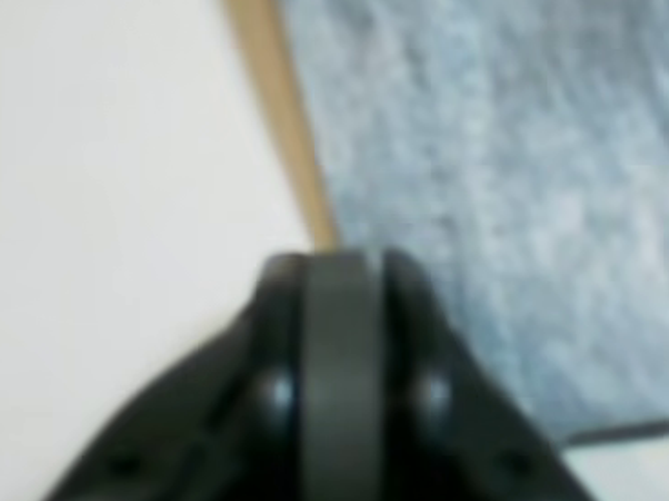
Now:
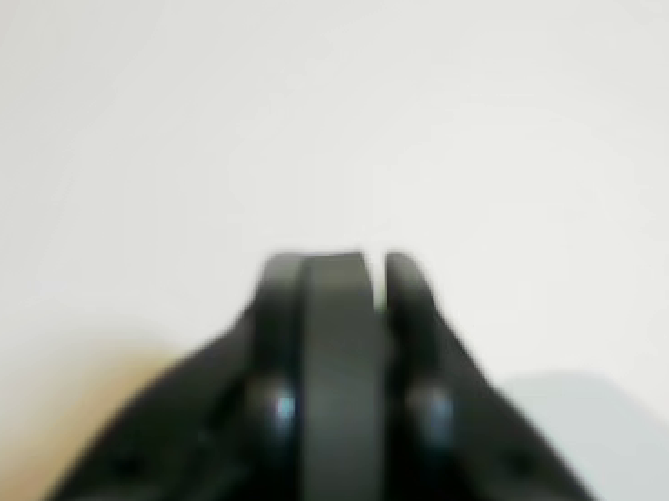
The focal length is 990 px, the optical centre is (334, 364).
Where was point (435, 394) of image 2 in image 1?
on the gripper
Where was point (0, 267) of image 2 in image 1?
out of view
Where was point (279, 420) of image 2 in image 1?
on the gripper
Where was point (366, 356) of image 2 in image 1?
on the gripper
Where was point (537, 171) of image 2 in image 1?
out of view
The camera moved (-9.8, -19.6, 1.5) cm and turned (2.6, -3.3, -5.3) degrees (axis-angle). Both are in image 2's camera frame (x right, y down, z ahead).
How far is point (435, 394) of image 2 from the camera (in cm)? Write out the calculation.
Match in image 1: it moves with the camera, so can't triangulate
Estimated depth: about 9.7 cm
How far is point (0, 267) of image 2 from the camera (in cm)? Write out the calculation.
Match in image 1: out of view, so can't triangulate
Estimated depth: about 21.9 cm
